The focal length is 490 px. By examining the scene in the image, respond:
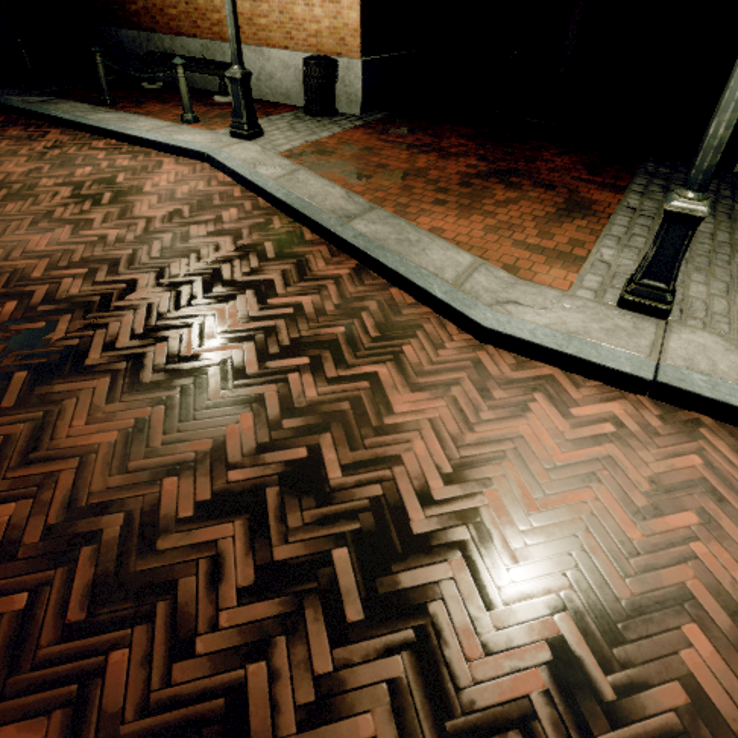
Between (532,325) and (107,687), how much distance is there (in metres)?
3.22

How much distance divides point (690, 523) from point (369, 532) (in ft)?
5.47

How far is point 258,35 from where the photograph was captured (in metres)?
9.37

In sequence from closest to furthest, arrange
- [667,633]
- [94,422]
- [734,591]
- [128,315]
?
[667,633] < [734,591] < [94,422] < [128,315]

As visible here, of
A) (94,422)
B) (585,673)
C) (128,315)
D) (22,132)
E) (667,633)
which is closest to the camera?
(585,673)

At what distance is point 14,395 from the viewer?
310 centimetres

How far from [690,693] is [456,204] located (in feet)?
16.3

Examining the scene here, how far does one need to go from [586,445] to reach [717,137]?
7.14ft

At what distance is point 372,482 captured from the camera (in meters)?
2.62

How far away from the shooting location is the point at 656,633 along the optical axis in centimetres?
201

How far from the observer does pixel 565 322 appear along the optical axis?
3.68 metres

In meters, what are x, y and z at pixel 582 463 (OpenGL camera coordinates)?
(1.24, -0.55, -2.76)

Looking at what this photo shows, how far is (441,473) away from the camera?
2683 millimetres

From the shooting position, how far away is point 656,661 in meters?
1.93

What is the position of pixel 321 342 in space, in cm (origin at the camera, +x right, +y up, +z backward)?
(-35, 19, -364)

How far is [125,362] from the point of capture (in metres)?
3.39

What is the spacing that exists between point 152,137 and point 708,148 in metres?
7.05

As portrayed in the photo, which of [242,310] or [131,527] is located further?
[242,310]

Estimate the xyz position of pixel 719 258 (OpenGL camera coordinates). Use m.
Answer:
(3.42, 1.07, -4.66)

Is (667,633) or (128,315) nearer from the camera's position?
(667,633)

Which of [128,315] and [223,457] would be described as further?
[128,315]

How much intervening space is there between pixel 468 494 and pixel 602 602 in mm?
779

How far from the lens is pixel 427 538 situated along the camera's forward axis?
7.74 feet
